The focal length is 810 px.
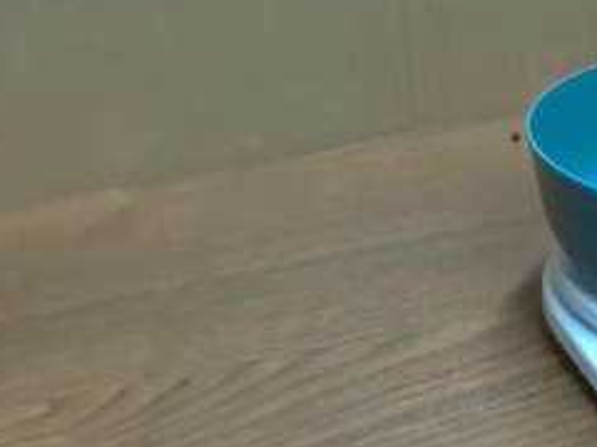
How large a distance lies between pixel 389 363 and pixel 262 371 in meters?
0.06

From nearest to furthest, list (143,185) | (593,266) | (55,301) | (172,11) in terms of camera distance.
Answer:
1. (593,266)
2. (55,301)
3. (172,11)
4. (143,185)

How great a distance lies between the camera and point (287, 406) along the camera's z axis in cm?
36.1

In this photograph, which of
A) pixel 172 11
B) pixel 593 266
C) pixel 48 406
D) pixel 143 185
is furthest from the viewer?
pixel 143 185

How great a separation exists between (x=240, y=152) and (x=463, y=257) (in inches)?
9.02

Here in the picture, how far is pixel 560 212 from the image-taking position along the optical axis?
32.0 cm

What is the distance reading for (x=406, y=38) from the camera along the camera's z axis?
0.60 m

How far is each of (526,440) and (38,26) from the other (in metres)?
0.42

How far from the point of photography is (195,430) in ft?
1.16

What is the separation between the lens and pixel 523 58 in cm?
61.5

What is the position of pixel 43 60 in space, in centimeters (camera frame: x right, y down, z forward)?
(-17.8, -11.3, 57.1)

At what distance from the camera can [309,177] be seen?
0.57 m

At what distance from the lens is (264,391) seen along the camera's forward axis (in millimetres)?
372

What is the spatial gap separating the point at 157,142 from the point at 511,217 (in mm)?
270

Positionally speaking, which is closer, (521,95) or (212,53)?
(212,53)

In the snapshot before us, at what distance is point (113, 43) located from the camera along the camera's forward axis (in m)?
0.57

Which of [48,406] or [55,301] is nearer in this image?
[48,406]

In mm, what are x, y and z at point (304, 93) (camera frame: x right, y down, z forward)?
(5, -96, 605)

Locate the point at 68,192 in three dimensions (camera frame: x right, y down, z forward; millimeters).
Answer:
(-173, -23, 614)

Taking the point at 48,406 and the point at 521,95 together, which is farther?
the point at 521,95

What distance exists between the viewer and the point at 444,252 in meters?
0.46

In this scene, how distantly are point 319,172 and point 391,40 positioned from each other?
112mm

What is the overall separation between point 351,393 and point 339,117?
300 millimetres
